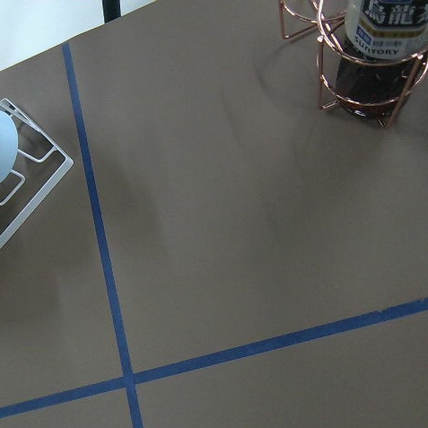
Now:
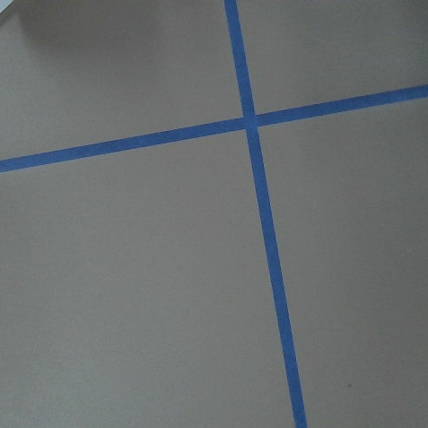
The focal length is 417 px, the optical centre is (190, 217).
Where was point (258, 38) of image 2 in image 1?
[132, 306]
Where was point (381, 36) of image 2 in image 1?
[231, 296]
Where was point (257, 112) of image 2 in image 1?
[134, 371]
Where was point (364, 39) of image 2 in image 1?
[217, 299]
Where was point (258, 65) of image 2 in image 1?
[133, 330]
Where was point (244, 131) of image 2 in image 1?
[124, 389]
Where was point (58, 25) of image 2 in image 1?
out of view
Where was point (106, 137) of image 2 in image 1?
[21, 398]
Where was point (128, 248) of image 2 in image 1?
out of view
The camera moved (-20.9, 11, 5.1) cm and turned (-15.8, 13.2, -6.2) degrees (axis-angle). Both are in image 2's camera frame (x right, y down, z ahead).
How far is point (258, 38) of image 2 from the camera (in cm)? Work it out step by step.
Match in image 1: (132, 306)
Lens distortion: small
With the camera's turn undone = (132, 306) rotated by (15.8, -13.2, 6.2) degrees = (27, 179)
Shift in x = 27 - 258 = -231 px
Pixels from centre = 27 - 190 = -163 px
Depth = (focal length · move right - pixels from centre · move ahead) / shift = (417 · (-20.9) - (-163) · 5.1) / (-231) = (-8715.3 - (-831.3)) / (-231) = -7884 / (-231) = 34.1 cm
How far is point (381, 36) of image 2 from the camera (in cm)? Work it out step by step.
Match in image 1: (231, 296)
Lens distortion: small
With the camera's turn undone = (231, 296) rotated by (15.8, -13.2, 6.2) degrees = (132, 178)
Shift in x = 132 - 381 = -249 px
Pixels from centre = 132 - 190 = -58 px
Depth = (focal length · move right - pixels from centre · move ahead) / shift = (417 · (-20.9) - (-58) · 5.1) / (-249) = (-8715.3 - (-295.8)) / (-249) = -8419.5 / (-249) = 33.8 cm
